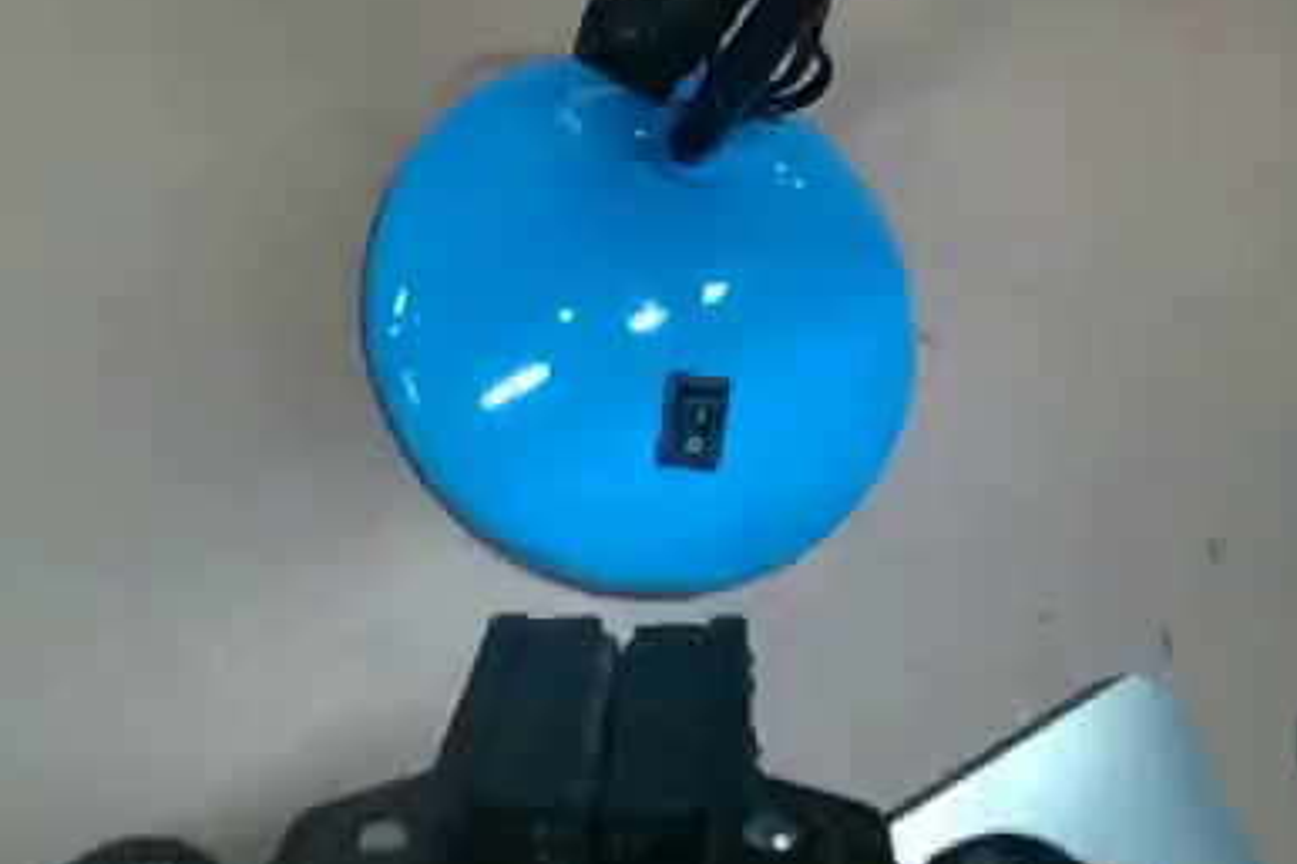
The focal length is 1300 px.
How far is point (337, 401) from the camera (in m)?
0.294
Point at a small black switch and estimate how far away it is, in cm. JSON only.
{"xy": [693, 421], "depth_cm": 28.5}
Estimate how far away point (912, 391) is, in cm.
34.5
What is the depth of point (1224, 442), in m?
0.375
